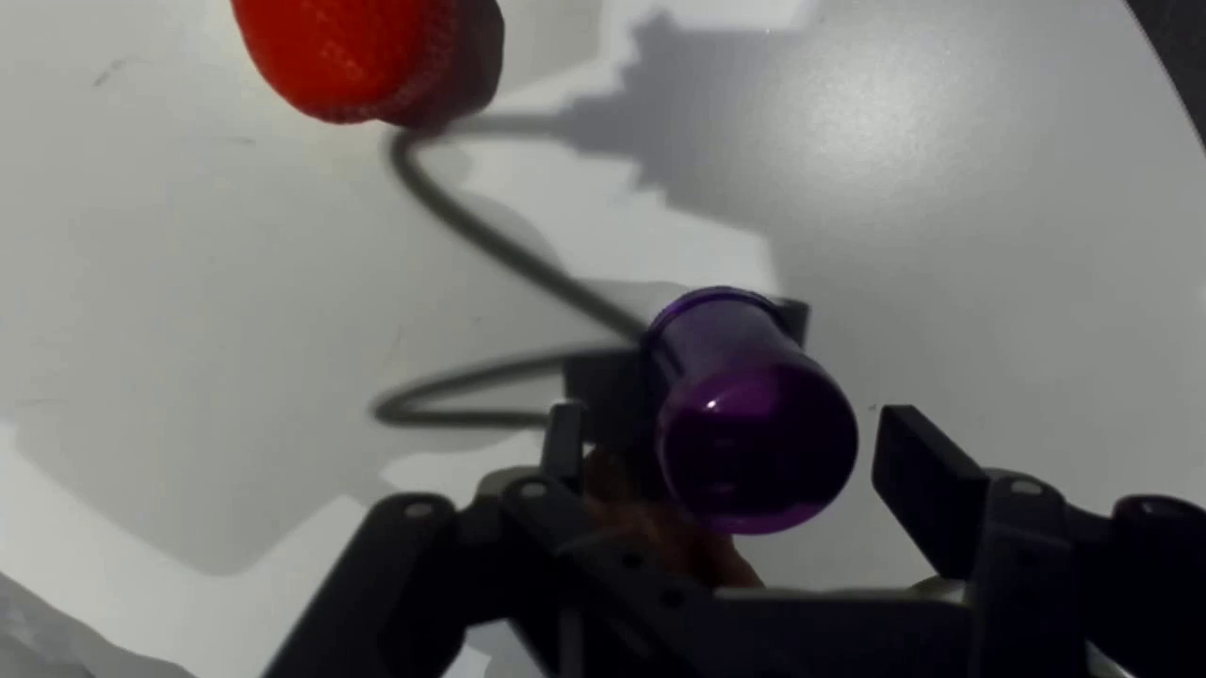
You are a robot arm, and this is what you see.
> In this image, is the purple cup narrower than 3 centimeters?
no
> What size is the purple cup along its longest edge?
approximately 7.1 centimeters
